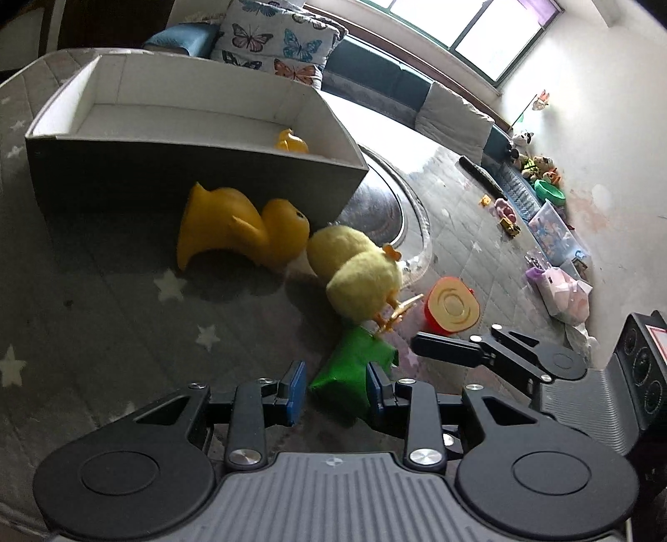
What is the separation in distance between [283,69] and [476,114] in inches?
53.57

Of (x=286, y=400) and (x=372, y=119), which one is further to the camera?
(x=372, y=119)

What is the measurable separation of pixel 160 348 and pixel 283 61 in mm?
1601

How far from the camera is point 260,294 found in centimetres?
21.8

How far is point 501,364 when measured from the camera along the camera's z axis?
7.36 inches

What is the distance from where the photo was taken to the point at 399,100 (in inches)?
67.70

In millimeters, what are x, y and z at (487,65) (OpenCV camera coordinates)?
(1487, -2225, 2154)

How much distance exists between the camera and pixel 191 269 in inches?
7.93

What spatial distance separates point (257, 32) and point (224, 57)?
0.213 meters

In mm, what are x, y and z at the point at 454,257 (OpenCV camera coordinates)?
(154, -46, 383)

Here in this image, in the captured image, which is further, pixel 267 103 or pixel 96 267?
pixel 267 103

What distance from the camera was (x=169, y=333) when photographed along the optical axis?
0.557ft

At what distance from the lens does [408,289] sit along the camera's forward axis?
30.0cm

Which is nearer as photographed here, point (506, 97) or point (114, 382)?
point (114, 382)

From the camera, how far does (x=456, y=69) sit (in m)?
2.095

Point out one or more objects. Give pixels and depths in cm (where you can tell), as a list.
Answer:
- green packet (350, 370): 16.8 cm
- yellow rubber duck (241, 229): 18.4 cm
- grey box (195, 166): 18.5 cm
- butterfly cushion (274, 37): 113.3 cm
- small yellow toy (291, 141): 27.7 cm
- black glass disc (379, 200)

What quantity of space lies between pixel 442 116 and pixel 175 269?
6.983 ft

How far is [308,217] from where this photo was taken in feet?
0.926
